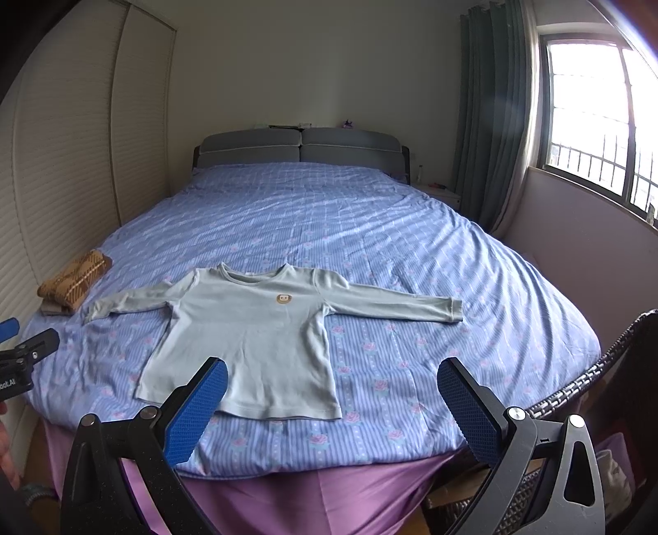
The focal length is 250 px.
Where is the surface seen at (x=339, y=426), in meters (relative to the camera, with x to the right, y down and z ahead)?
(0.009, 0.193, 0.304)

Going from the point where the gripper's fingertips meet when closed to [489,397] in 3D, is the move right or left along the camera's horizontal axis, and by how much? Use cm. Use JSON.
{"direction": "right", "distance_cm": 5.5}

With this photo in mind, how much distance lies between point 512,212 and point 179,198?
2.29 metres

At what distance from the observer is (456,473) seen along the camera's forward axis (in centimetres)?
25.1

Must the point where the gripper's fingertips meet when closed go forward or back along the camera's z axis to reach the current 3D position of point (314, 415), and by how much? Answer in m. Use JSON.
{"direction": "forward", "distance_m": 0.186}

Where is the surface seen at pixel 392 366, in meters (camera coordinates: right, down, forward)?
(0.100, 0.141, 0.404)

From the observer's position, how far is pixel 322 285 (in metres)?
0.55

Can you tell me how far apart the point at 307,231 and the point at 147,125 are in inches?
82.80

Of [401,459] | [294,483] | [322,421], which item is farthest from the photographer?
[322,421]

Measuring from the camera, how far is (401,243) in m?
0.77

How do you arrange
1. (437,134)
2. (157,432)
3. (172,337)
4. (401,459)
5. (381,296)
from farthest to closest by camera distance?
1. (437,134)
2. (381,296)
3. (172,337)
4. (401,459)
5. (157,432)

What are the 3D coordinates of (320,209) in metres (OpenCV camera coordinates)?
(-0.051, -0.301, 1.003)

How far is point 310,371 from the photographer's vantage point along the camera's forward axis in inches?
15.07

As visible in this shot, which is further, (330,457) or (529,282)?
(529,282)

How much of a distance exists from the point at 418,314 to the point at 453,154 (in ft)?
8.17

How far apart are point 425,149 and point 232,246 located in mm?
2316

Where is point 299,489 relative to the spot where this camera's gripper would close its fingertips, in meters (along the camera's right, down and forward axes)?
(-0.041, 0.209, 0.097)

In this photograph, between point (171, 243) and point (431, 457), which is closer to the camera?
point (431, 457)

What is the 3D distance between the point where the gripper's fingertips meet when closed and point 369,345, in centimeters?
32.6

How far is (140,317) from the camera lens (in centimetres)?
42.7

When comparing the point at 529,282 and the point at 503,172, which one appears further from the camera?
the point at 503,172

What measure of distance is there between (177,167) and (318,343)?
8.495 feet

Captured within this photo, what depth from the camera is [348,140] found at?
1922 millimetres

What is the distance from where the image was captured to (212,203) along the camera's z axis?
111.6 centimetres

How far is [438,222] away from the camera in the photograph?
1011 mm

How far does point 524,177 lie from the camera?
132.5 centimetres

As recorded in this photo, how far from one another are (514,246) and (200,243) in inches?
78.55
